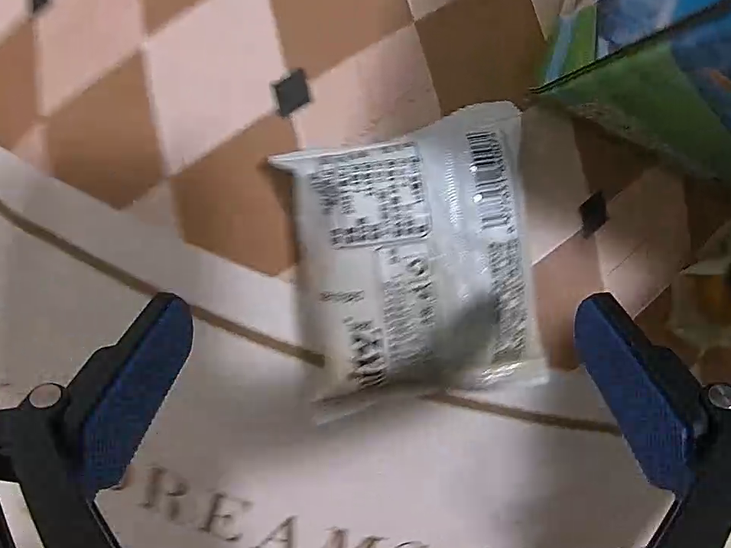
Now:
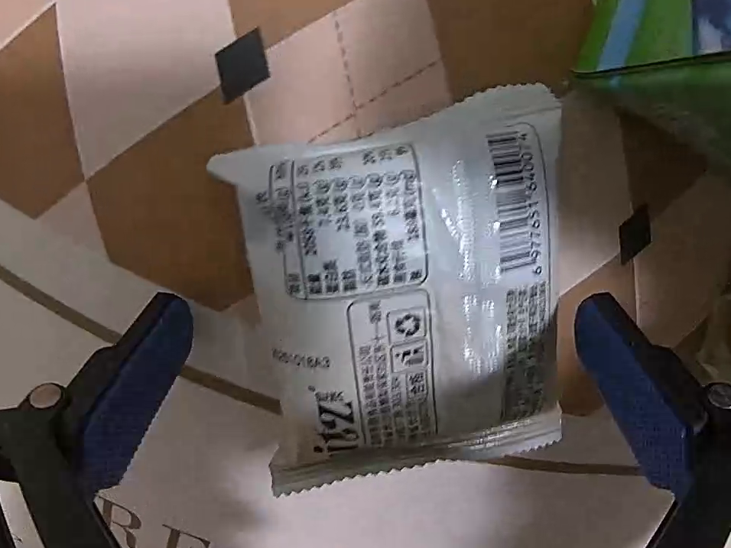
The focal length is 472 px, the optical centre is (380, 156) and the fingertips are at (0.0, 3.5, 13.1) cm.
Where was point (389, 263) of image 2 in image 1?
[402, 220]
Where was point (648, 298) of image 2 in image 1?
[612, 267]
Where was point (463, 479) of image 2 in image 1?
[473, 431]
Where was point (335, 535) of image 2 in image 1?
[362, 490]
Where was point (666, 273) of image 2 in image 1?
[625, 246]
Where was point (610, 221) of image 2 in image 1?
[571, 202]
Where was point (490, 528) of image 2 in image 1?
[501, 485]
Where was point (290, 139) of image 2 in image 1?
[328, 144]
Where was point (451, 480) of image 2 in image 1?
[462, 431]
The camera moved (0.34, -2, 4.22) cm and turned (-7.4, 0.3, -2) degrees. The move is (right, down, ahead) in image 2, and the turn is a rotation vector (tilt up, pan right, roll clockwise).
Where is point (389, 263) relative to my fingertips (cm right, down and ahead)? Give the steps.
Match in image 1: (402, 220)
Lens distortion: small
With the camera's turn undone = (402, 220) rotated by (7.4, -0.3, 2) degrees = (398, 159)
Shift in y = 159 - 263 = -104 px
Pixels from centre = 159 - 156 = 3 px
Depth = (focal length · move down - pixels from centre · move ahead) / shift = (472 · (-2) - 3 · 4.22) / (-104) = (-944 - 12.66) / (-104) = -956.66 / (-104) = 9.2 cm
Right of the camera = (x - centre x) · depth / focal length = (389 - 380) · 9.2 / 472 = 0.2 cm
Down from the camera = (y - centre y) · depth / focal length = (263 - 156) · 9.2 / 472 = 2.1 cm
From the fingertips = (right, down, depth) - fingertips = (0.2, 2.1, 9.2) - (0.0, 3.5, 13.1) = (0.2, -1.4, -3.9) cm
Between the fingers? no
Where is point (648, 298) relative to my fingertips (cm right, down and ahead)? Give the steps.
Match in image 1: (612, 267)
Lens distortion: too large to triangulate
Depth ≈ 13.2 cm
Right of the camera ≈ 8.8 cm
Down from the camera ≈ 4.7 cm
From the fingertips = (right, down, depth) - fingertips = (8.8, 4.7, 13.2) - (0.0, 3.5, 13.1) = (8.8, 1.2, 0.1) cm
Between the fingers? no
